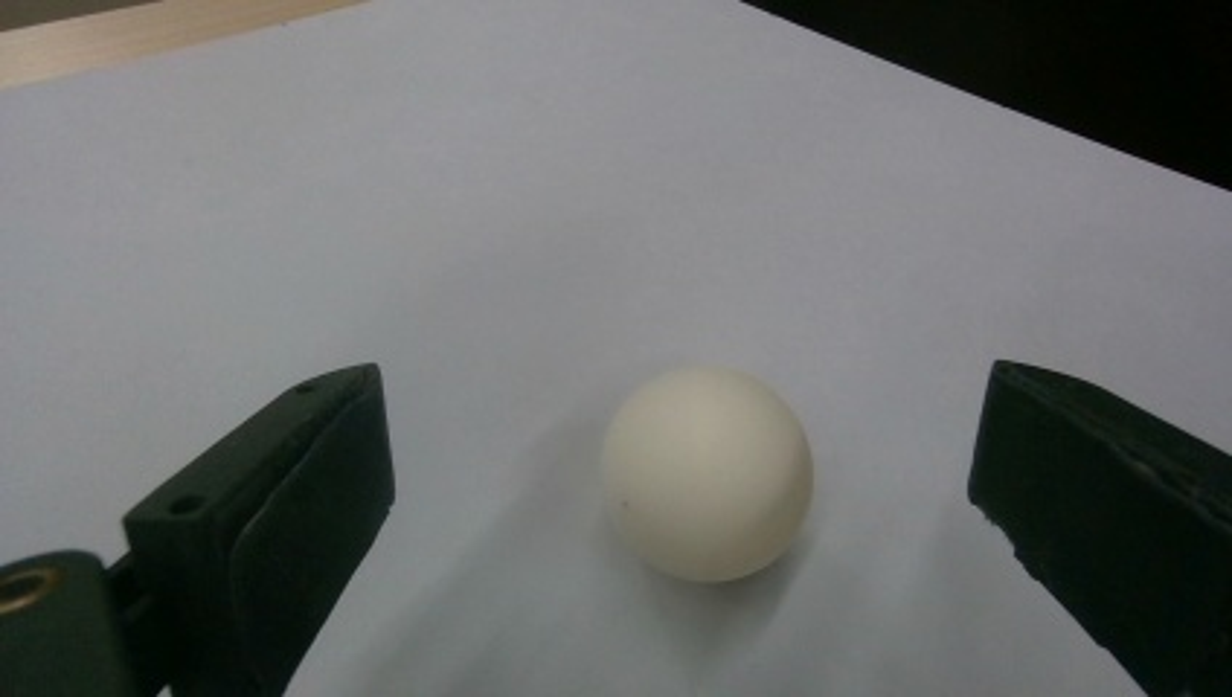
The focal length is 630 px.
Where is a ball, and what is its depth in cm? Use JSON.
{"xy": [707, 471], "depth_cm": 10.5}
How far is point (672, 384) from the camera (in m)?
0.114
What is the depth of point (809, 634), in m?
0.124
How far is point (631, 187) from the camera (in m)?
0.215
